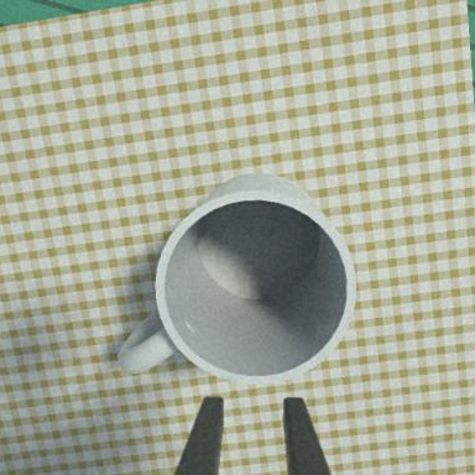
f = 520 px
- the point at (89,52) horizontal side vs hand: left
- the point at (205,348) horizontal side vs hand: left
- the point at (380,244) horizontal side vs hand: right
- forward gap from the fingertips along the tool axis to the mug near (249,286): 13.4 centimeters
